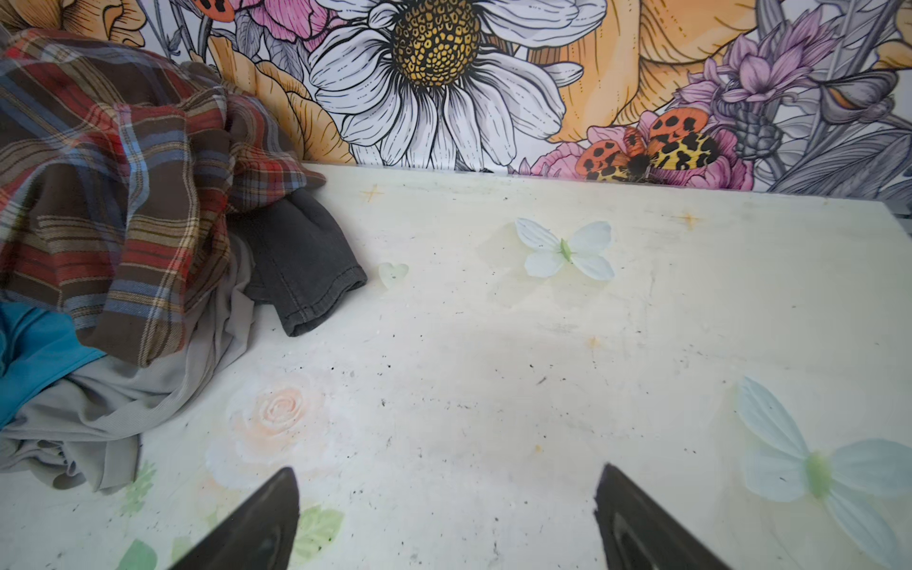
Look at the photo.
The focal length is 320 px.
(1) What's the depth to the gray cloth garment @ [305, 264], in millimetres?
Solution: approx. 326 mm
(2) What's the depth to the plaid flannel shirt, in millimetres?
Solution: approx. 258 mm
